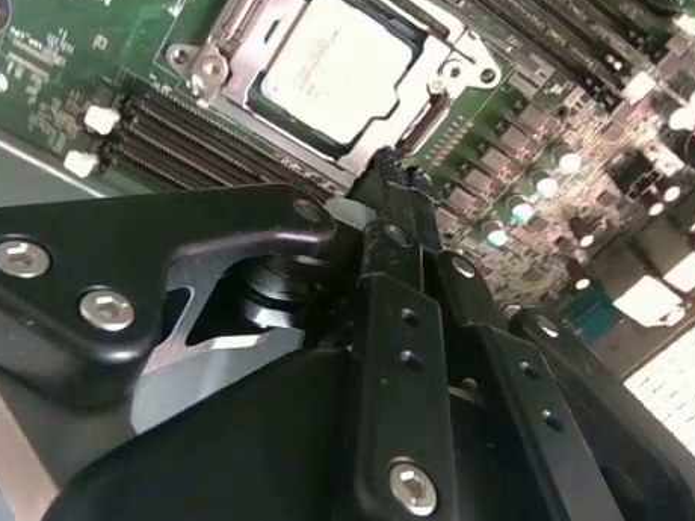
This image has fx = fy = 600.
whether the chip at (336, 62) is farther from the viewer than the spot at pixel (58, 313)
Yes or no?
Yes.
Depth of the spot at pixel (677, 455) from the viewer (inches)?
3.7 inches from the camera.
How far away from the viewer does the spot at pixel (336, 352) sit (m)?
It's 0.087 meters away.
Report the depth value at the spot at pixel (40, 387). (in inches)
The camera is 2.7 inches from the spot at pixel (40, 387).
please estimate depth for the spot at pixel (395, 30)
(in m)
I'd estimate 0.197 meters.
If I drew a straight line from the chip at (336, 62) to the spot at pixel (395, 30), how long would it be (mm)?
~22 millimeters
